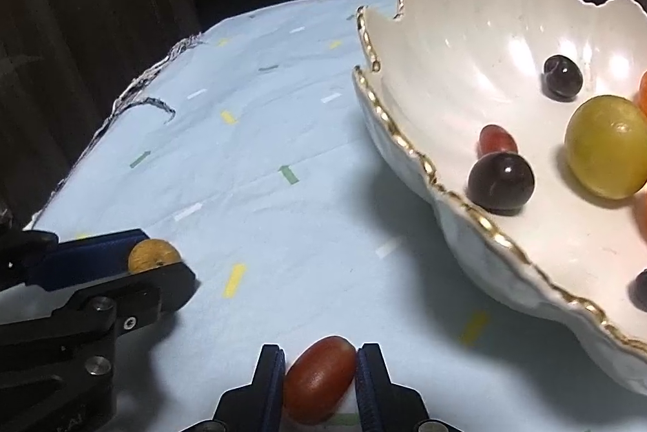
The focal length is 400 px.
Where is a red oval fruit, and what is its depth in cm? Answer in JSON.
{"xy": [318, 379], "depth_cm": 11.1}
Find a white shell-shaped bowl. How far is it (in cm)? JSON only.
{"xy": [449, 216], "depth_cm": 9.1}
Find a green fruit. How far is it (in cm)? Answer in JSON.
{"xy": [609, 145], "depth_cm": 13.3}
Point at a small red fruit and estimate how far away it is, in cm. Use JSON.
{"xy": [495, 139], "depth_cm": 16.7}
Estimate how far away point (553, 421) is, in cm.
11.0
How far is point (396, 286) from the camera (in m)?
0.150
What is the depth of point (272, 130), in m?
0.215
